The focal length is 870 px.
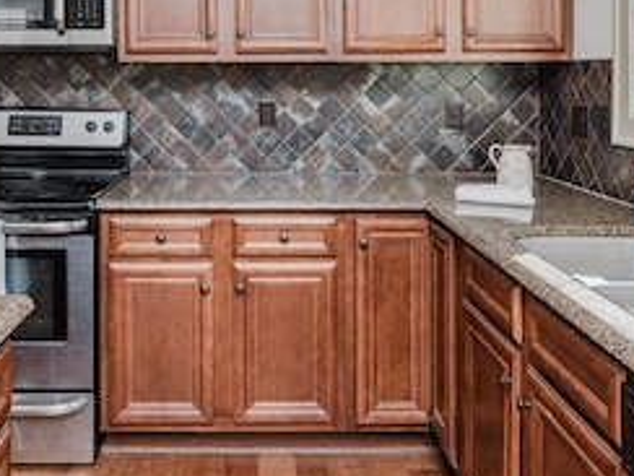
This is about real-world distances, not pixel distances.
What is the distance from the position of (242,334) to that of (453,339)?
73 cm

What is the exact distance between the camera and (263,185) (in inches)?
132

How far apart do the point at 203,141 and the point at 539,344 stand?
2037 millimetres

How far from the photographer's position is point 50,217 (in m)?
2.93

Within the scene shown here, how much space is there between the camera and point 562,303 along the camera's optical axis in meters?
1.72

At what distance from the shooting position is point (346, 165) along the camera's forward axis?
12.1ft

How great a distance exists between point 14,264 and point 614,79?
2129mm

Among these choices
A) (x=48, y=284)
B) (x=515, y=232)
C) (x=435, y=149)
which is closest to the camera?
(x=515, y=232)

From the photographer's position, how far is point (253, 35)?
3290 millimetres

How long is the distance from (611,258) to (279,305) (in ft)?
3.79

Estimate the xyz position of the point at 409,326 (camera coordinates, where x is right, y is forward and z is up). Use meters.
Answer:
(0.31, 3.13, -0.30)

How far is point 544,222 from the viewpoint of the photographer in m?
2.54

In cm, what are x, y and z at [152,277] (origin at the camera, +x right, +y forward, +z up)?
(-58, 304, -13)

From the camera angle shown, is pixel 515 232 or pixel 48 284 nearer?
pixel 515 232

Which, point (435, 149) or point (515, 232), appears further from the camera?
point (435, 149)

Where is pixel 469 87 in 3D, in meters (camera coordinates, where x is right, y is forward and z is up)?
(0.63, 3.68, 0.64)

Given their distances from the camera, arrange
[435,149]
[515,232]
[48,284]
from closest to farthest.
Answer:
[515,232], [48,284], [435,149]

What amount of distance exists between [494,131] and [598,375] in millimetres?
2226

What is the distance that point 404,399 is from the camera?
3159 mm

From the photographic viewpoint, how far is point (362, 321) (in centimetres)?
312

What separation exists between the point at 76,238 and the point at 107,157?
67 centimetres

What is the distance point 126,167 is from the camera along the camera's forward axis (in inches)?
141
